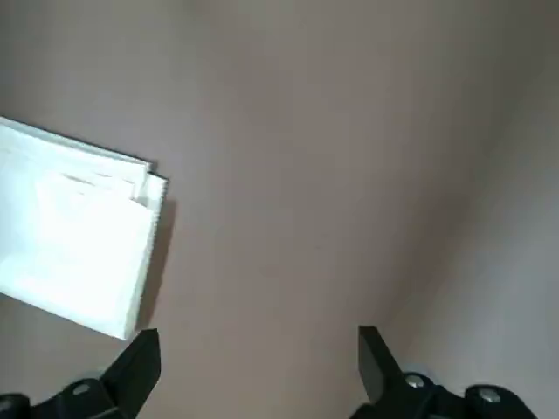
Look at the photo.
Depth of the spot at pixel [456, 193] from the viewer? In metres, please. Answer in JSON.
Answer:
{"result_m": 0.40}
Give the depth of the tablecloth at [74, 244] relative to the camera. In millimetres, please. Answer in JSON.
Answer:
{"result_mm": 482}
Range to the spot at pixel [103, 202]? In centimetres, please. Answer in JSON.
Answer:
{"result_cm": 46}
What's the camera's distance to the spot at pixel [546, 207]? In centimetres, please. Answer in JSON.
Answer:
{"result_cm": 39}
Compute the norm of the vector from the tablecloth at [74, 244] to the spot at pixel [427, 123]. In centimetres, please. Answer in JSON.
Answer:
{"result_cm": 50}
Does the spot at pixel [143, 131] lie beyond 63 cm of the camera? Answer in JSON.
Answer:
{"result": false}
